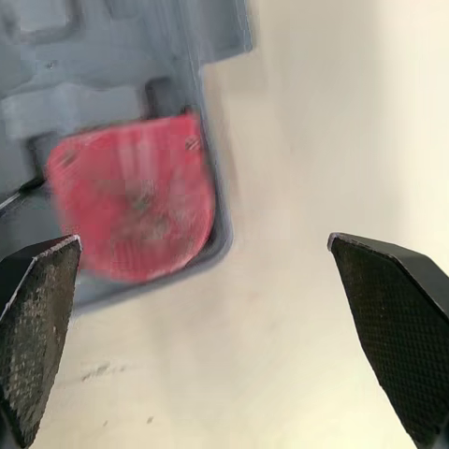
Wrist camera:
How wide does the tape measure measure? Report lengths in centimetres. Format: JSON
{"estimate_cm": 6.0}

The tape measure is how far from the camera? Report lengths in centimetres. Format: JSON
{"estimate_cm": 13.9}

